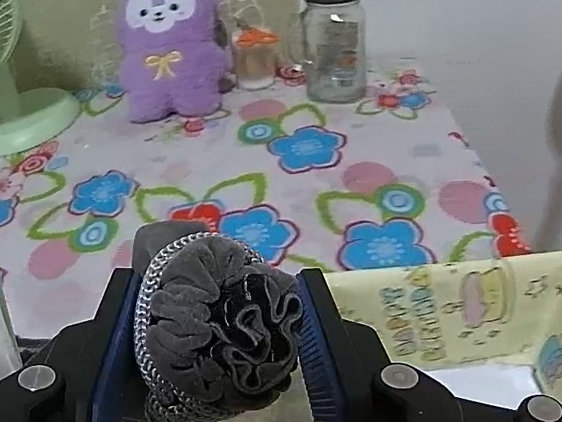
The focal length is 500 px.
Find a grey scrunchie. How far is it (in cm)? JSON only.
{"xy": [217, 316], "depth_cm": 9.7}
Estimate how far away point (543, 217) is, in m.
0.83
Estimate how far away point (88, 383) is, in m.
0.08
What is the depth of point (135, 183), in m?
0.51
